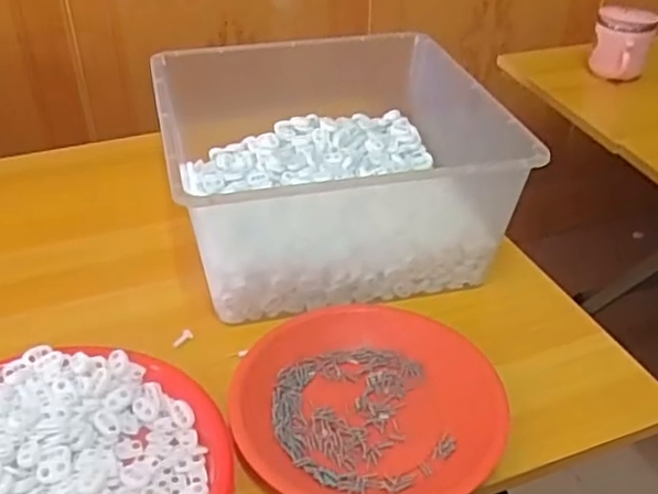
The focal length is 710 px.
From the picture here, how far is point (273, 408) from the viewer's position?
1.730 feet

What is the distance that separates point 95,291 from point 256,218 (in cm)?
16.0

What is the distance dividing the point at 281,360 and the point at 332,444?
8.3cm

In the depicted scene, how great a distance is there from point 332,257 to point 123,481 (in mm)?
242

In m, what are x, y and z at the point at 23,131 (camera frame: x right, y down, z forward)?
(-0.421, -0.159, 0.981)

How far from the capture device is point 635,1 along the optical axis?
1184 mm

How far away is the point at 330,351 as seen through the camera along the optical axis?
577mm

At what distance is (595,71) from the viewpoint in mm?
987

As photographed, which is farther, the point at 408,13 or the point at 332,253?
the point at 408,13

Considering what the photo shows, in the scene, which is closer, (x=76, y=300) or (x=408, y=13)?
(x=76, y=300)

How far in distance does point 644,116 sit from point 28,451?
936 millimetres

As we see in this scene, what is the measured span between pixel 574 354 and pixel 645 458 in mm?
580

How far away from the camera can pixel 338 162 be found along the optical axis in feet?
2.367

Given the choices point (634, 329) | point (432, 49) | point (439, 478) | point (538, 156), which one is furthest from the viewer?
point (634, 329)

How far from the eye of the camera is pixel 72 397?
505mm

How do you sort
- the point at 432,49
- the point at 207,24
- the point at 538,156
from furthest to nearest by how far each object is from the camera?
the point at 207,24 > the point at 432,49 > the point at 538,156

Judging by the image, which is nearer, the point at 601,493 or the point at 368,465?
the point at 368,465

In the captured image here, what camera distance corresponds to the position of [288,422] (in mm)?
519

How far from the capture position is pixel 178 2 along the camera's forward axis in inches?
38.22

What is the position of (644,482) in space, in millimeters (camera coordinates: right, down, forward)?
(455, 340, 1035)

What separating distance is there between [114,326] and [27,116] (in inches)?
19.32

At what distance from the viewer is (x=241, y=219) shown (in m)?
0.639

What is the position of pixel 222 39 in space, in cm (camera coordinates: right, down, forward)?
(-15.1, -29.4, 101.0)
